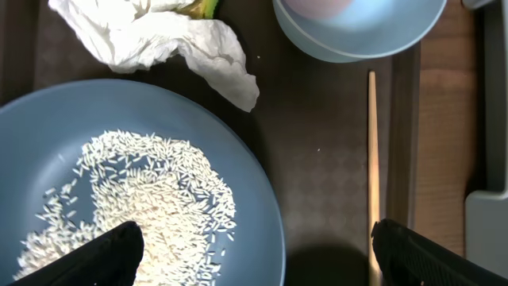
Pick the one closer to the gripper's fingertips: the large dark blue round dish located at <51, 120> or the brown tray located at <302, 131>?
the brown tray
Seen from the wrist camera, is moving the large dark blue round dish located at <51, 120> toward the thin wooden stick located at <373, 110> a move to the right or to the left?
right
Advancing 2 inches: do the gripper fingertips stop short of the thin wooden stick located at <373, 110>?
yep
